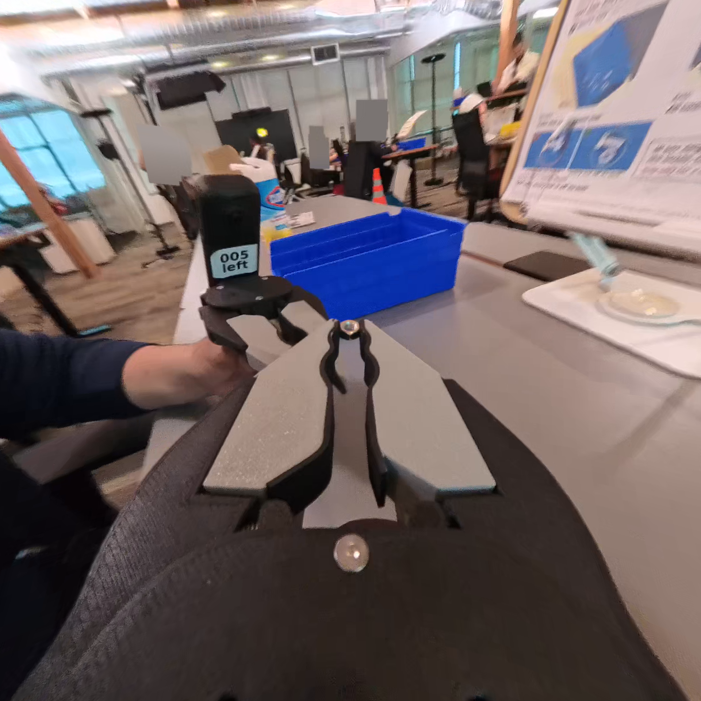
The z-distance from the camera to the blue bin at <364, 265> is 413 millimetres.
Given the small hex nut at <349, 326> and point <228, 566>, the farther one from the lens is the small hex nut at <349, 326>.
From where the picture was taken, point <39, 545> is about 268 millimetres away.
